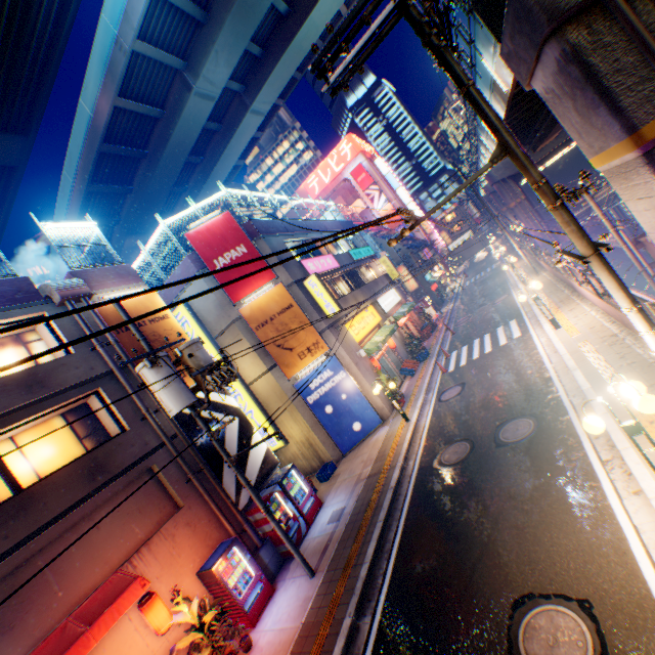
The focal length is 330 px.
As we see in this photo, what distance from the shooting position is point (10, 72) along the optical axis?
16938 millimetres

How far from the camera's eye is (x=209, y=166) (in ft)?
95.5

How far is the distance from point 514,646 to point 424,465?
630 cm

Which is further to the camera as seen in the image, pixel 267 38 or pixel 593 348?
pixel 267 38

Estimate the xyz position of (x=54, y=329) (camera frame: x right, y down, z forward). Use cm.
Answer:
(-882, 5, 1059)

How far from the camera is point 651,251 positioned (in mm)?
13234

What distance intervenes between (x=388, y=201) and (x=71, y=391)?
197ft

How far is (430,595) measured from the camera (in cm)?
688

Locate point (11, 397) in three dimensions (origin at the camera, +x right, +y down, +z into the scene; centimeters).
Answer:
(-846, 188, 877)

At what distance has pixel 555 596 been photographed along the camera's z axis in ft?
17.7

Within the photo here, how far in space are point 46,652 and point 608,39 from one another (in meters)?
17.1

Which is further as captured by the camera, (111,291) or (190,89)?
(190,89)

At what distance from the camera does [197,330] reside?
56.4ft

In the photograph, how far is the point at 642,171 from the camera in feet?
24.4

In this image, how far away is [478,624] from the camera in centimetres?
577

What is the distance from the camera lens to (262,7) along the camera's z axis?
62.6 ft

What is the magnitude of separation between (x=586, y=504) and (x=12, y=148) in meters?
31.1

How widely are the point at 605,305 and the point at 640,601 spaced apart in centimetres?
927

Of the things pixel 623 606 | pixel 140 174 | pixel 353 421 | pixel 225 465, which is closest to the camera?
pixel 623 606

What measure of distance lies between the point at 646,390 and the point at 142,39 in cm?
2726

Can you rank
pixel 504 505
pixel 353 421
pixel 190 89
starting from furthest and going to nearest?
pixel 190 89 > pixel 353 421 > pixel 504 505

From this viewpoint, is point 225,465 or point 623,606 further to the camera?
point 225,465

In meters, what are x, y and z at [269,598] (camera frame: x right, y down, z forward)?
(-1.77, 8.27, 10.01)
